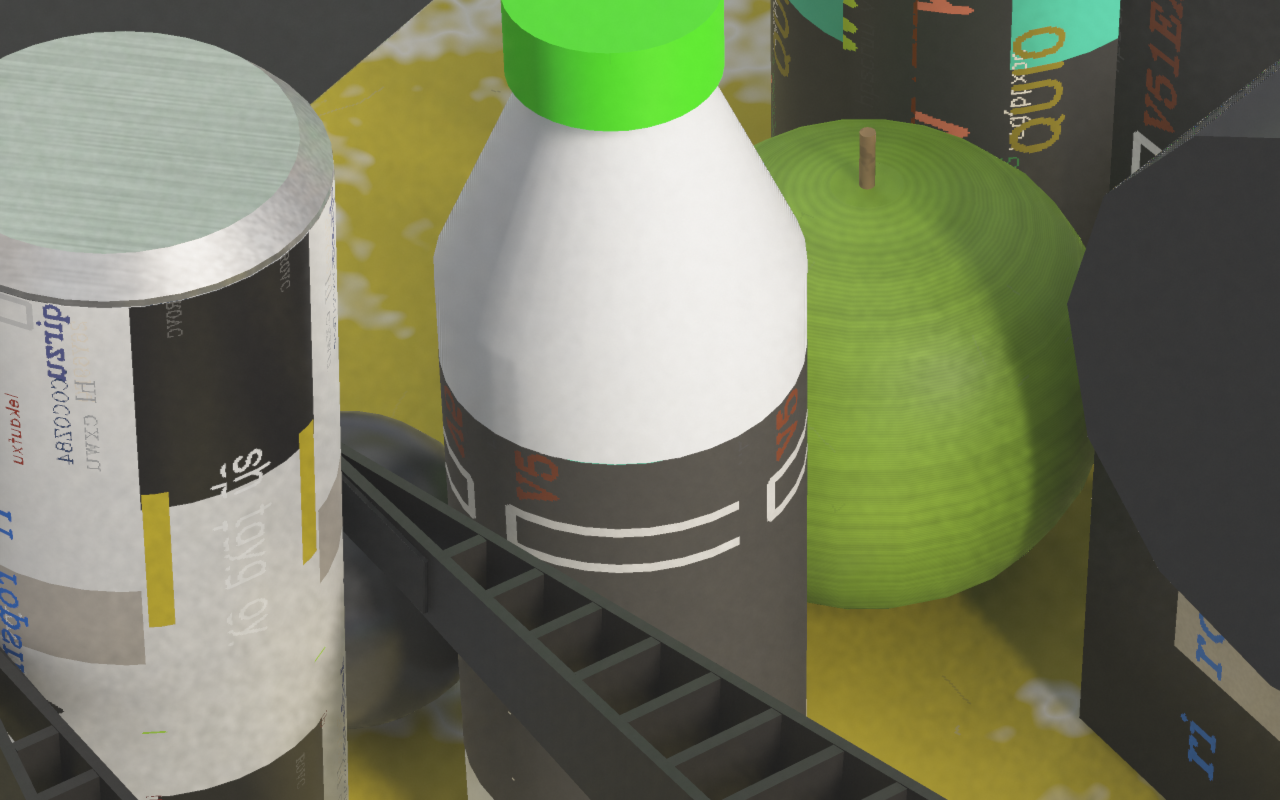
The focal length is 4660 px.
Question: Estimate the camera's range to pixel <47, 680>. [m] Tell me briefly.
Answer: 0.593 m or so.

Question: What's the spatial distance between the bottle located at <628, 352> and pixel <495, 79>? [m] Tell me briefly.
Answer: Around 0.238 m, point to point.

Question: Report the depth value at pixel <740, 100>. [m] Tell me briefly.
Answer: It's 0.859 m away.

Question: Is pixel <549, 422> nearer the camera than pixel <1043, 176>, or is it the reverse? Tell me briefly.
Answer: pixel <549, 422>

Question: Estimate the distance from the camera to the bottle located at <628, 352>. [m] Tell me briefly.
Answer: Around 0.634 m.

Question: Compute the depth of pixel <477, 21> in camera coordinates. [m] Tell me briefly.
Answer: Maybe 0.879 m.

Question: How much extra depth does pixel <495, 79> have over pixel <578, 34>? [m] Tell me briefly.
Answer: Pixel <495, 79> sits 0.249 m further back.

